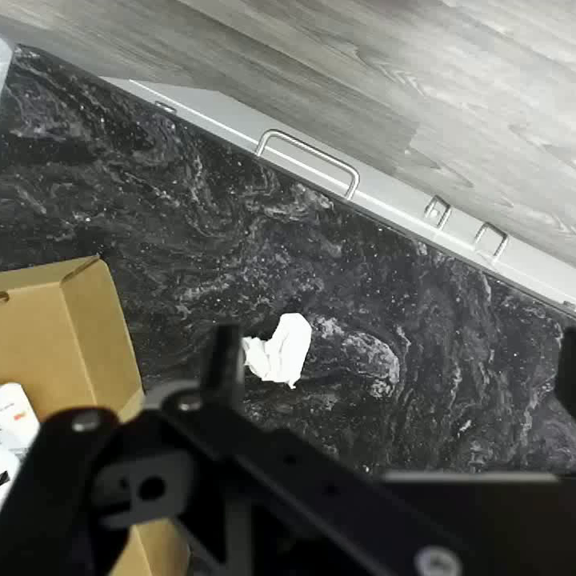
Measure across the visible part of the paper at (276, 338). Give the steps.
True span ≈ 6.3 cm
Edge pixels: (266, 380), (283, 314)
Apparent span = √((283 - 266)² + (380 - 314)²) = 68 px
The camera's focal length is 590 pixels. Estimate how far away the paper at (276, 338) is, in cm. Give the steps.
Depth = focal length × true span / apparent span = 590 × 6.3 / 68 = 54.7 cm
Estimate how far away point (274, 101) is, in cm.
132.9
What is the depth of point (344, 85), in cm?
131.2
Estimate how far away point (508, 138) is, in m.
1.32
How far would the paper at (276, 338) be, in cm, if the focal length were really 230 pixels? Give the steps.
Depth = focal length × true span / apparent span = 230 × 6.3 / 68 = 21.3 cm
